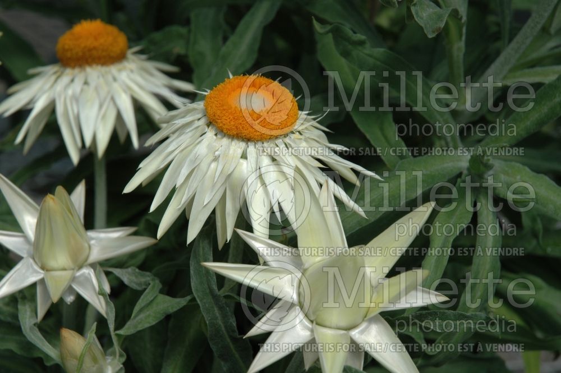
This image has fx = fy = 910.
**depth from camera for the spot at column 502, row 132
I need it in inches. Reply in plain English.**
About 8.7 inches from the camera.

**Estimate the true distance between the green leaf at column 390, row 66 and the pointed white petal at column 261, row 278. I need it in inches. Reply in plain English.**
Somewhere around 3.1 inches.

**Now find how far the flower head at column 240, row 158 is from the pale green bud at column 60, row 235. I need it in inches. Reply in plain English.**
Approximately 1.6 inches.

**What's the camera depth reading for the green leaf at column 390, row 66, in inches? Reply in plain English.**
The green leaf at column 390, row 66 sits about 8.9 inches away.

